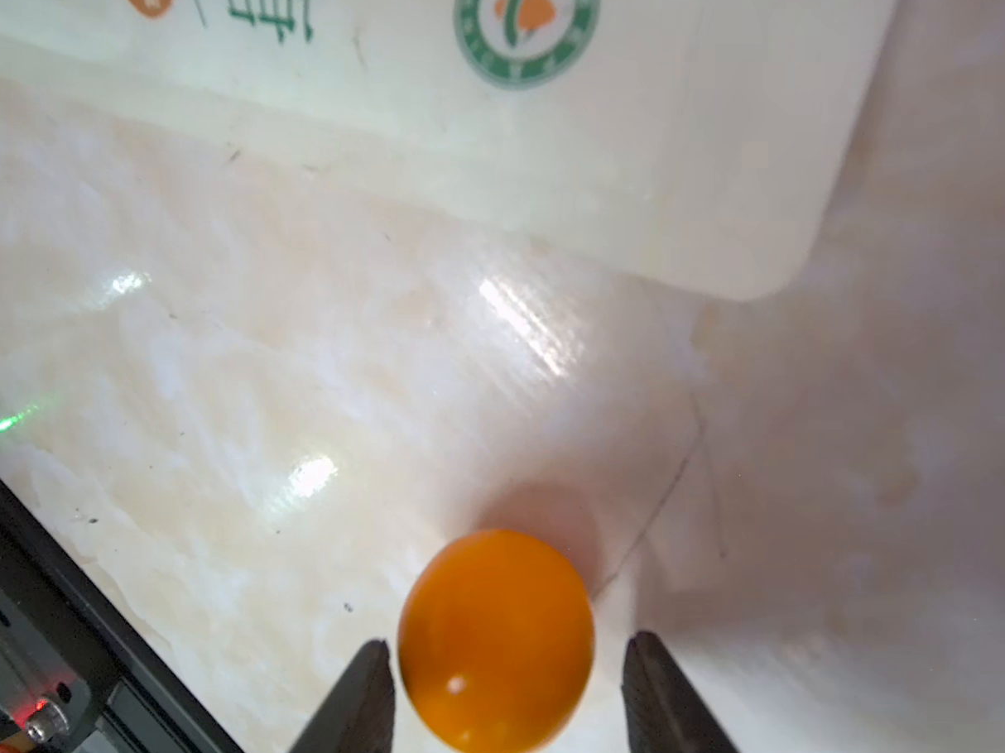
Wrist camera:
Please work out how wide the orange located at (493,630) is. Give it in inches. Number only.
1.2
